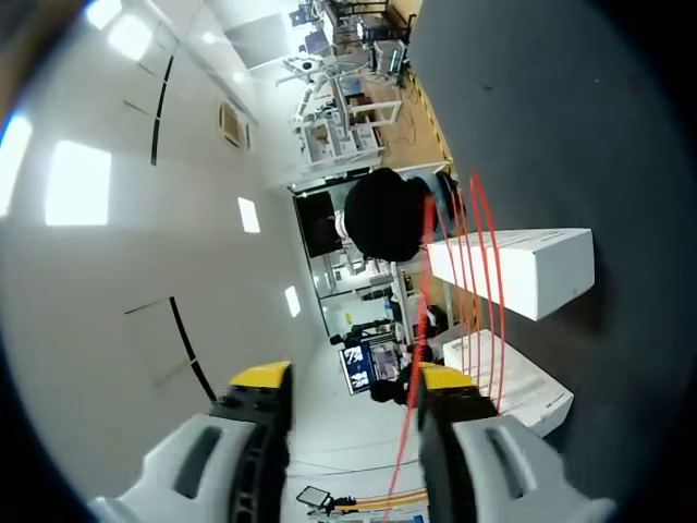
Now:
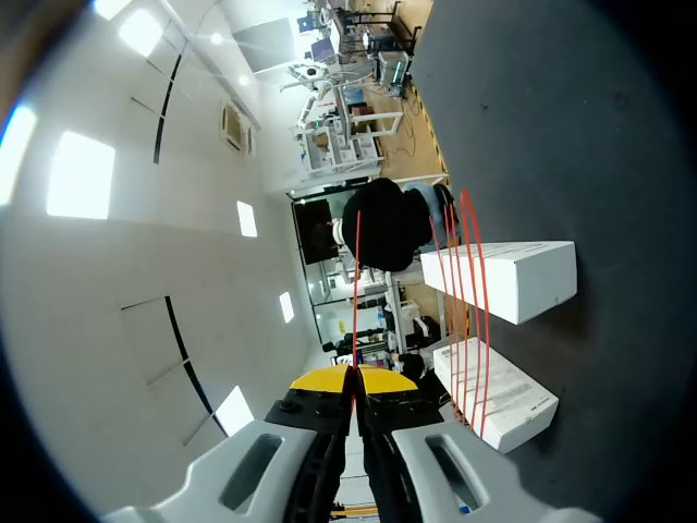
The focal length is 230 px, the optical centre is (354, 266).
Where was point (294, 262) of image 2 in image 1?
[298, 255]
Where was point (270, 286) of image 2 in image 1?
[275, 281]
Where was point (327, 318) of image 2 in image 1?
[333, 311]
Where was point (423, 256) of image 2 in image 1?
[430, 246]
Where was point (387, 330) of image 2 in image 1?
[394, 321]
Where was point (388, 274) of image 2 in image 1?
[393, 264]
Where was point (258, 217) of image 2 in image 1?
[260, 212]
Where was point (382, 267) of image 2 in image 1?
[387, 257]
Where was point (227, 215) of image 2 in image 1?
[228, 212]
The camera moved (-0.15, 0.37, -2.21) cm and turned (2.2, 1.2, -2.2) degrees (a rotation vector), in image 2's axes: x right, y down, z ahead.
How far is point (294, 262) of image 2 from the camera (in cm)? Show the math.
In image 1: (298, 255)
Lens distortion: small
Without the rotation = (298, 255) rotated by (-2.2, -1.2, 2.2) degrees = (293, 262)
Parallax in x = 293 − 294 = -1 px, too small to triangulate
Depth ≈ 594.3 cm
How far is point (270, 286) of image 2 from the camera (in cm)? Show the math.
In image 1: (275, 281)
Lens distortion: small
Without the rotation = (275, 281) rotated by (-2.2, -1.2, 2.2) degrees = (269, 287)
Parallax in x = 269 − 270 = -1 px, too small to triangulate
Depth ≈ 415.9 cm
